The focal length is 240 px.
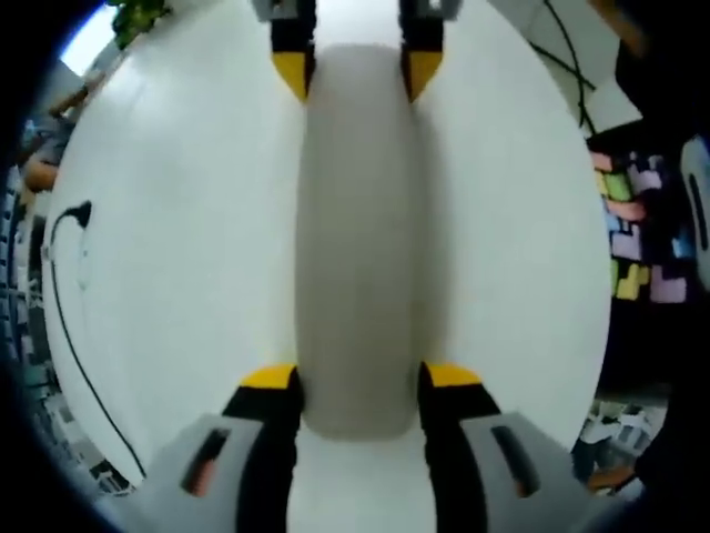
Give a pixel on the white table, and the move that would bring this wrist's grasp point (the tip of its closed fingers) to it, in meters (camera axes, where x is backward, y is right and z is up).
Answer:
(178,255), offset (0.001, -0.125, 0.055)

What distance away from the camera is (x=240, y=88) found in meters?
0.135

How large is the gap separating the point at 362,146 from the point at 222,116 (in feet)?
0.441

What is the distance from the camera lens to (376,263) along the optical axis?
9.0 cm

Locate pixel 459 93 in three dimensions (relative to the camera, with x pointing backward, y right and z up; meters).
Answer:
(-0.133, 0.076, 0.131)

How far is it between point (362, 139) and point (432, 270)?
0.076 m

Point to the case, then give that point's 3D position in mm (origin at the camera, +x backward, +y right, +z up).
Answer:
(357, 233), at (-91, -2, 11)

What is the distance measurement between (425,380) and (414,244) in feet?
0.188

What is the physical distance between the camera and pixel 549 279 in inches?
4.82

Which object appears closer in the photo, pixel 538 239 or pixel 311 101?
pixel 311 101

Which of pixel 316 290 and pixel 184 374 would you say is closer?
pixel 316 290

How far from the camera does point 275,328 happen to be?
0.121 metres

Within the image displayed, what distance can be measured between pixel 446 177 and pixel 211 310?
16.7cm

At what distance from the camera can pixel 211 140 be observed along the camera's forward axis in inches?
5.14

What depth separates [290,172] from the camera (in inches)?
5.03

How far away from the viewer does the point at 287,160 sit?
0.421ft

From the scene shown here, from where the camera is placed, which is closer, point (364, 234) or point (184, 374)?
point (364, 234)

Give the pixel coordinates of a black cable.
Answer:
[59,301]

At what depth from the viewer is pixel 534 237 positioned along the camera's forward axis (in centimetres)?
12.5

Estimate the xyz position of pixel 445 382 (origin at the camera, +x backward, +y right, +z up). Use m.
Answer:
(-0.078, 0.033, -0.047)
